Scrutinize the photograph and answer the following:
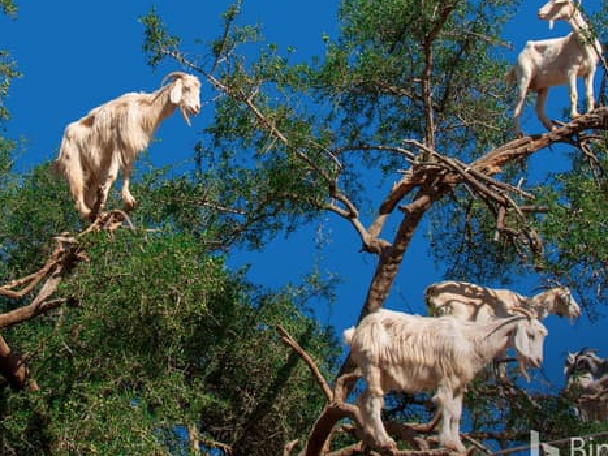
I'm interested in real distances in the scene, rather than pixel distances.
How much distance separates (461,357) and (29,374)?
456 centimetres

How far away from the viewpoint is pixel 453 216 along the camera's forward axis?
16625mm

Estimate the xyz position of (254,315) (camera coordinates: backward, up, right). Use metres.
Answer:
(-15.42, -0.88, -0.50)

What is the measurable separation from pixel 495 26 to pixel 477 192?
3.41 metres

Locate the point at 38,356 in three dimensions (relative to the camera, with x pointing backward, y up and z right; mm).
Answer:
(-14103, -1189, -2455)

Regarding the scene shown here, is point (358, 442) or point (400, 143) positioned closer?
point (358, 442)

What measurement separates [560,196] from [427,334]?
2506 millimetres

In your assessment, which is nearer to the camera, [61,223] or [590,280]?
[590,280]

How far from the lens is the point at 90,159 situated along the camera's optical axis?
1374cm

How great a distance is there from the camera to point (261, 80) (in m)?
14.5

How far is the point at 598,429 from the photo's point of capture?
12.4m

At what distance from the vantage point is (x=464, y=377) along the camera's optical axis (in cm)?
1150

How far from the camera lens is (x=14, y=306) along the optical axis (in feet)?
54.9

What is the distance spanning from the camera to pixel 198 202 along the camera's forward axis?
15431 millimetres

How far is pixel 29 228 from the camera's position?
17586 millimetres

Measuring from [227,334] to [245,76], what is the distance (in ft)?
8.23

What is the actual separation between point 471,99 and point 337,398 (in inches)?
206

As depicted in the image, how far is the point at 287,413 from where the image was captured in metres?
15.2

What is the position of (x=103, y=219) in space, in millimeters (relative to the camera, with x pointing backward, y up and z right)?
(-13447, 74, -1765)

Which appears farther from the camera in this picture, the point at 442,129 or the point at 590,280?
the point at 442,129

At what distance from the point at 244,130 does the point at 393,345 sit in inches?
157
